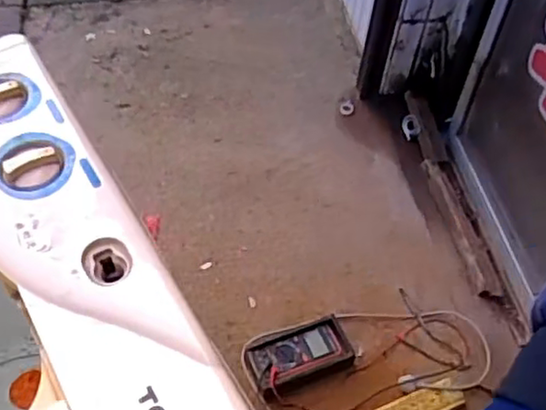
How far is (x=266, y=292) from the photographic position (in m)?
1.474

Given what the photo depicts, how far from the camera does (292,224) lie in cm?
160.8

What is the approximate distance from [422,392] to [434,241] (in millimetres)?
441

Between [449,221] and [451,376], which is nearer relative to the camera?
[451,376]

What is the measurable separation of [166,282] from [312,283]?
1.040 m

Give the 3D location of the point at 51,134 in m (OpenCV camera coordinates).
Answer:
(-0.186, -0.059, 0.551)

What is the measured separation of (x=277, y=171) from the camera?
1725 mm

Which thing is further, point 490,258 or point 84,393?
point 490,258

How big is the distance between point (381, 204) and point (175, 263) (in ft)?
1.790

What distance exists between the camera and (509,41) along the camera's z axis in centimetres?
158.3

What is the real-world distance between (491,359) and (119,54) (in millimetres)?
1424

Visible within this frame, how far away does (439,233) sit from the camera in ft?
5.399

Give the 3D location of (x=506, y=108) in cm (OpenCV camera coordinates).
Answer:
(62.3, -25.7, 173.1)

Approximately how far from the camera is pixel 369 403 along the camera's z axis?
1282 millimetres

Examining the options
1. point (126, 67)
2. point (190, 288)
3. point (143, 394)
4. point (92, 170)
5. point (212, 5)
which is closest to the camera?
point (143, 394)

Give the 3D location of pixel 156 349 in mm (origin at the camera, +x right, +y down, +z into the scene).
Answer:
(-79, 98, 440)

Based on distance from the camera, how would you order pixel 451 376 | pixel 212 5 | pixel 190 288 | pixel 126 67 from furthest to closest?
pixel 212 5
pixel 126 67
pixel 190 288
pixel 451 376

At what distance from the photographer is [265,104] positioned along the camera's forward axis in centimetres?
192.8

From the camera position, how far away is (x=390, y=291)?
4.867 ft

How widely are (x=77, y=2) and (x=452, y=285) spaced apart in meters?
1.614

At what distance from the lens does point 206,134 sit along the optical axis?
5.989ft

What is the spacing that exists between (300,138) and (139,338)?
4.652ft

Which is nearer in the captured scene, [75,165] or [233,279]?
[75,165]
